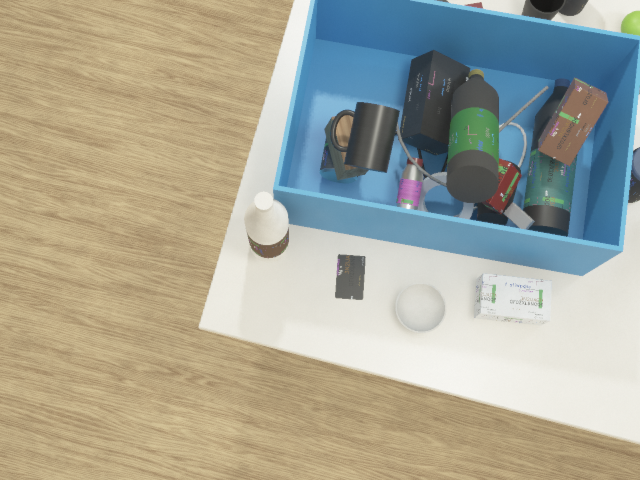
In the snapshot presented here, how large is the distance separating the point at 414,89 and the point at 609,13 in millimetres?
474

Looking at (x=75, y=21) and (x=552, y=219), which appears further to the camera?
(x=75, y=21)

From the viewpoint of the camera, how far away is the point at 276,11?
9.256 ft

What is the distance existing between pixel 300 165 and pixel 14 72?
1411mm

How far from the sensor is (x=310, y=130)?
5.771 ft

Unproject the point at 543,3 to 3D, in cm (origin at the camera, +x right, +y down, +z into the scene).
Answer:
(45.4, -48.1, 180.2)

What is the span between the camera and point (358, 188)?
1734mm

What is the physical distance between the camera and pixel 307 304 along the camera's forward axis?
1.682m

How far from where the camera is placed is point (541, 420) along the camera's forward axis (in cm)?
254.7

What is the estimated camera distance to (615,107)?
1.658m

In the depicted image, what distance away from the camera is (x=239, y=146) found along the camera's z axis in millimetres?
2715

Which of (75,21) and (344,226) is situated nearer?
(344,226)

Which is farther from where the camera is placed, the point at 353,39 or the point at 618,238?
the point at 353,39

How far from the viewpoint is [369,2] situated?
5.327ft

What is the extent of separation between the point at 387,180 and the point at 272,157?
231mm

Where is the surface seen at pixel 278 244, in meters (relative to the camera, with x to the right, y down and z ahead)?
(-0.074, 0.008, 1.574)

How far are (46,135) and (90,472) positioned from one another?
3.329ft

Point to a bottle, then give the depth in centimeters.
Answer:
[267,228], 149.1 centimeters
